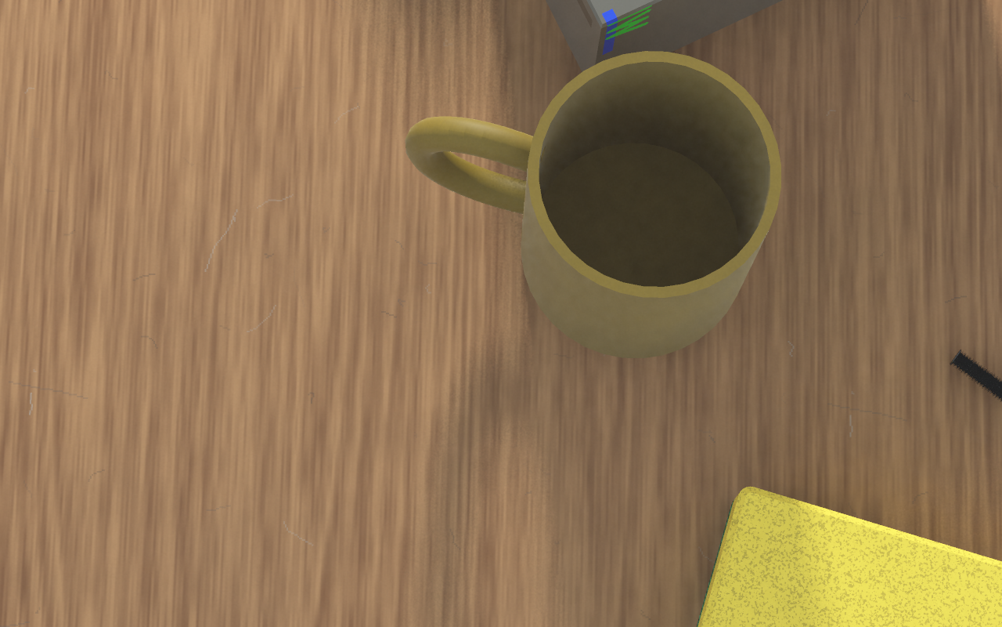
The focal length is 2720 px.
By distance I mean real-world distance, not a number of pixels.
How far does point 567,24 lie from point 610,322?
0.104 m

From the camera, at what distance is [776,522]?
0.780m

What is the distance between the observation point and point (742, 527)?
2.558 ft

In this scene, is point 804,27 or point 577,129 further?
point 804,27

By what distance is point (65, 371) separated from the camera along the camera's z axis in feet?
2.662

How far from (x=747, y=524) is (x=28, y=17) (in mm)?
269

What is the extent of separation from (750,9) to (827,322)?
9.8cm

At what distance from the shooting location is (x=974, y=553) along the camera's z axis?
0.781m

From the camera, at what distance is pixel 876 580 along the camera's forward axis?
0.777m

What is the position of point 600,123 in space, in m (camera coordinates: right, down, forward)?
(0.029, -0.055, 0.793)

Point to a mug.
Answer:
(626, 197)

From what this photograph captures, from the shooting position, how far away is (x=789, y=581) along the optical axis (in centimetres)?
77.7

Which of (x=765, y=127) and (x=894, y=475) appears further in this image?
(x=894, y=475)

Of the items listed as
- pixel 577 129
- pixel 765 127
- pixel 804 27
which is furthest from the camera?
pixel 804 27

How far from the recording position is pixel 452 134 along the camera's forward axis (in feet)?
2.456

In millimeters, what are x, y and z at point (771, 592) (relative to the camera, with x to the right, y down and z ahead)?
(77, 80, 776)

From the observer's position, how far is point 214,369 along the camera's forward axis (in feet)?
2.664

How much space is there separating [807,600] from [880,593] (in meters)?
0.021
